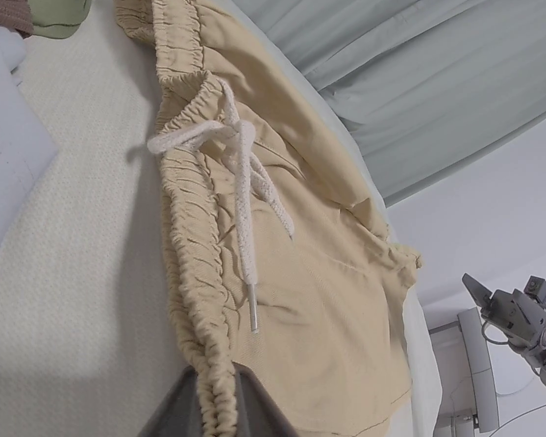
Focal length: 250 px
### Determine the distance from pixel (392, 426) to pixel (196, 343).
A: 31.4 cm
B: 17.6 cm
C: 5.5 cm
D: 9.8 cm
A: 31.4 cm

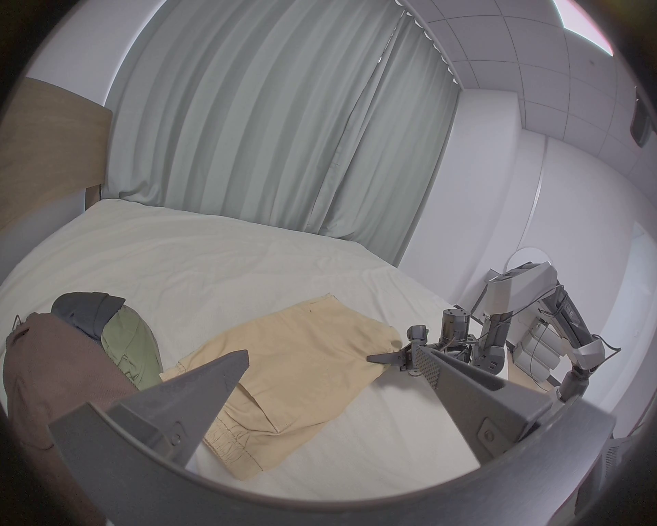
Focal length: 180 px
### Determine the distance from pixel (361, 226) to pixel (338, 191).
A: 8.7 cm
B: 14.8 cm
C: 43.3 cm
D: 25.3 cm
C: 43.3 cm

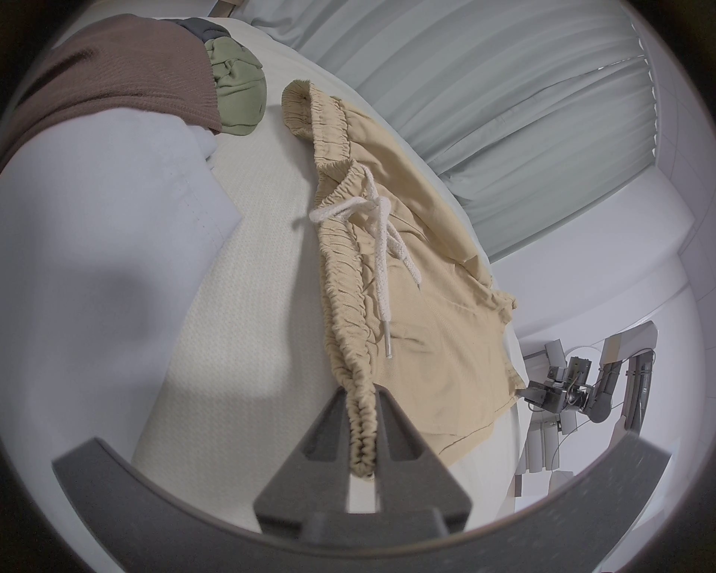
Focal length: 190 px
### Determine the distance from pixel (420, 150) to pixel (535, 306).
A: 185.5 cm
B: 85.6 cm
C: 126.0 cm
A: 185.5 cm

